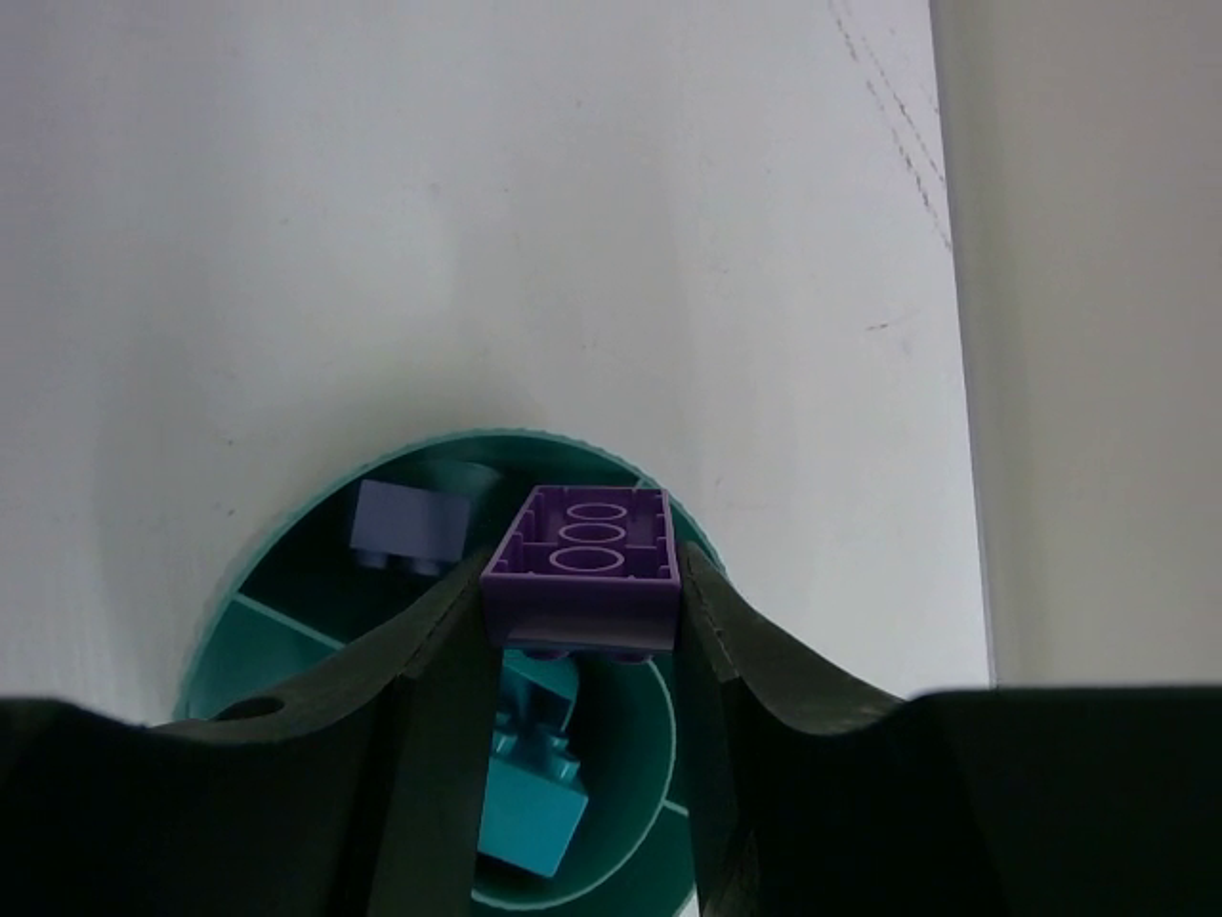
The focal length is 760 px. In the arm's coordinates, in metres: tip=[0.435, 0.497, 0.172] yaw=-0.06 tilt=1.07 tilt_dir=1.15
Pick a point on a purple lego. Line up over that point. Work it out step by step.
Purple lego: at (579, 554)
Spot straight below the gripper: (588, 561)
Error right in the image ~ -0.006 m
Error up in the image ~ 0.002 m
Image right, in the arm's axes = (cos(yaw), sin(yaw)) = (cos(-0.06), sin(-0.06)) = (0.998, -0.060)
Image up, in the arm's axes = (-sin(yaw), cos(yaw)) = (0.060, 0.998)
Move = error right * image right + error up * image up = -0.006 * (0.998, -0.060) + 0.002 * (0.060, 0.998) = (-0.006, 0.002) m
Goal = tip + move = (0.435, 0.497) + (-0.006, 0.002) = (0.429, 0.499) m
Distance to move = sqrt((-0.006)**2 + 0.002**2) = 0.006 m
Lined up to begin with (within 0.02 m)? 0.006 < 0.02, so yes
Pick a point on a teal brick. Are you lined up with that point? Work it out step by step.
Teal brick: at (527, 793)
Spot straight below the gripper: (588, 561)
Error right in the image ~ -0.003 m
Error up in the image ~ -0.051 m
Image right, in the arm's axes = (cos(yaw), sin(yaw)) = (cos(-0.06), sin(-0.06)) = (0.998, -0.060)
Image up, in the arm's axes = (-sin(yaw), cos(yaw)) = (0.060, 0.998)
Move = error right * image right + error up * image up = -0.003 * (0.998, -0.060) + (-0.051) * (0.060, 0.998) = (-0.006, -0.051) m
Goal = tip + move = (0.435, 0.497) + (-0.006, -0.051) = (0.429, 0.446) m
Distance to move = sqrt((-0.006)**2 + (-0.051)**2) = 0.051 m
Lined up (within 0.02 m)? 0.051 >= 0.02, so no
